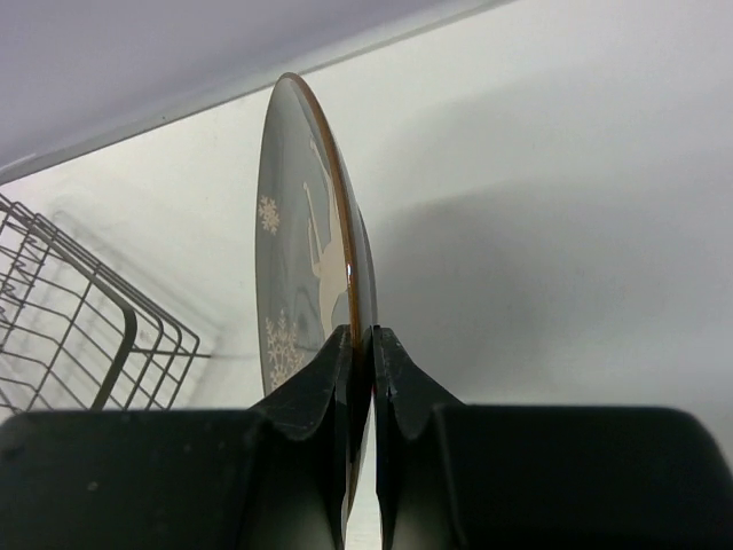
How far is the point at <577, 390> from where the picture was taken, in cm? Just the number. 29.8
Where in the image do you see the deer plate, and how far from the camera (in cm)? <300, 276>, 20.4 centimetres
